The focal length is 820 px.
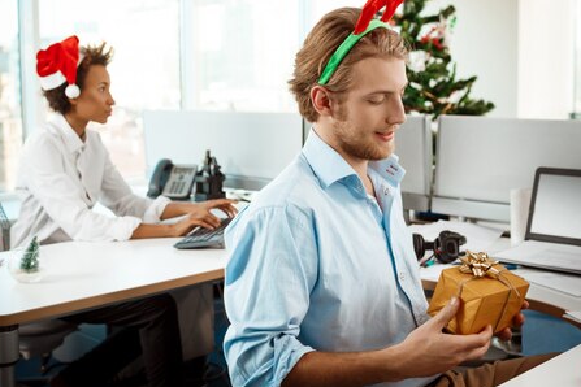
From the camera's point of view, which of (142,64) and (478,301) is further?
(142,64)

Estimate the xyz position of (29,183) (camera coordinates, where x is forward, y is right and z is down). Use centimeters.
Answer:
(289, -93, -3)

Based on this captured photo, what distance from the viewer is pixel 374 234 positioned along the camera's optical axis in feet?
5.26

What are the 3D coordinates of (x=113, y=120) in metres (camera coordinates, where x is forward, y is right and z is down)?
(4.51, -0.98, -0.41)

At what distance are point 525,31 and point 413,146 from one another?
9.72 ft

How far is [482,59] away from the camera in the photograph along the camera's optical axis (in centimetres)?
571

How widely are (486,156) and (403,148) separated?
33cm

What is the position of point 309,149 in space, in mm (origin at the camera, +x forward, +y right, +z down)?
(1596, 38, -85)

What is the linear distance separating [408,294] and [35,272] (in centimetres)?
112

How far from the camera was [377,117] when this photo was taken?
5.10ft

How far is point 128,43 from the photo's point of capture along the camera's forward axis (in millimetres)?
4574

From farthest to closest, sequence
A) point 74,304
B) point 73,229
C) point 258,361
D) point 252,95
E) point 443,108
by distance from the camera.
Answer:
point 252,95
point 443,108
point 73,229
point 74,304
point 258,361

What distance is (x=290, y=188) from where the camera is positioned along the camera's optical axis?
59.3 inches

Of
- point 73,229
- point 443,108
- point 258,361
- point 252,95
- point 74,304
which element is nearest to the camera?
point 258,361

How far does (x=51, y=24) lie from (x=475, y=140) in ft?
7.60

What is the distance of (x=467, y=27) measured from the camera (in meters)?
5.79

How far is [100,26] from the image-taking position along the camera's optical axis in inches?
173

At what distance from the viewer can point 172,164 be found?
11.8 feet

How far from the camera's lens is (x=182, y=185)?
11.4ft

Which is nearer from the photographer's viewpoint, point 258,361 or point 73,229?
point 258,361

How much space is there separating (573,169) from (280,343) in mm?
1547

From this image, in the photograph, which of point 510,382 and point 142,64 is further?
point 142,64

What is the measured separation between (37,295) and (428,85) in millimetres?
2421
